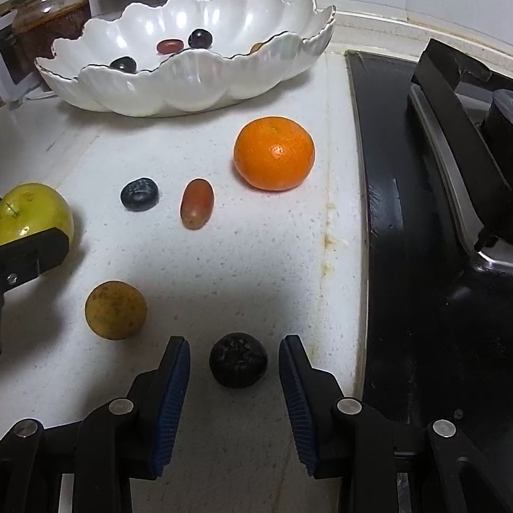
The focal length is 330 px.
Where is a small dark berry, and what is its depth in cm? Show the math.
Pixel: (239, 361)
Edge pixels: (213, 377), (262, 344)
Span in the image = sqrt((262 - 213)^2 + (377 - 344)^2) = 59 px
Real span ≈ 2.3 cm
Depth = focal length * real span / span in the image = 330 * 2.3 / 59 = 12.9 cm
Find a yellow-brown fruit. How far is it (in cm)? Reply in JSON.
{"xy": [116, 309], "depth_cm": 12.7}
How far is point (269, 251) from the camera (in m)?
0.163
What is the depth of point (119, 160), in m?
0.223
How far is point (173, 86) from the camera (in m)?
0.188
